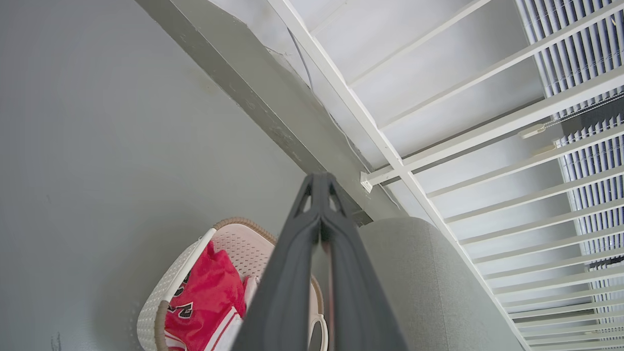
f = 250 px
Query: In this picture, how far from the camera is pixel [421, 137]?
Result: Roughly 110.7cm from the viewpoint.
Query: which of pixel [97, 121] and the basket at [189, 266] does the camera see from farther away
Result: I think pixel [97, 121].
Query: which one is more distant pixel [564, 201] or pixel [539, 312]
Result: Pixel [539, 312] is farther.
